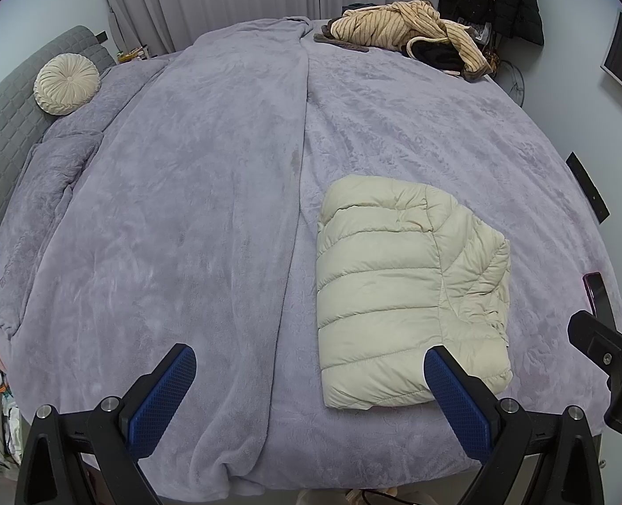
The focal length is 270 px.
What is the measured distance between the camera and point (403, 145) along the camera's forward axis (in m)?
0.499

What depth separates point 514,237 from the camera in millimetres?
400

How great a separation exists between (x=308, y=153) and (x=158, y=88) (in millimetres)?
681

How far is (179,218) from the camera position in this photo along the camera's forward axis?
0.436m

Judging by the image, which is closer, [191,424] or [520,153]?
[191,424]

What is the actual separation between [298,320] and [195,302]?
15.1cm

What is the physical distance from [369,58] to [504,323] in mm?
922

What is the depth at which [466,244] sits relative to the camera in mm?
298

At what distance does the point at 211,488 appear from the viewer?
22.8 centimetres

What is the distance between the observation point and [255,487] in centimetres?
26.7

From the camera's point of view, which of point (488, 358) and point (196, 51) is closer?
point (488, 358)

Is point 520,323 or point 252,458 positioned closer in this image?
point 252,458

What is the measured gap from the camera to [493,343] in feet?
0.784

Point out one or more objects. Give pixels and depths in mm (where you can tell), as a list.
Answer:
- cream puffer jacket (402, 288): 290 mm
- round cream cushion (66, 85)
- purple bed cover (200, 213): 440 mm

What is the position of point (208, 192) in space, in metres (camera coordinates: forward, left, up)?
(0.461, 0.185, 0.110)

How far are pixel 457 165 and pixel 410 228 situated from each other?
26.6cm

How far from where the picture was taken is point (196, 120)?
58.1cm

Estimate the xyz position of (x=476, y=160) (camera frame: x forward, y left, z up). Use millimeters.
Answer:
(480, -351, 200)
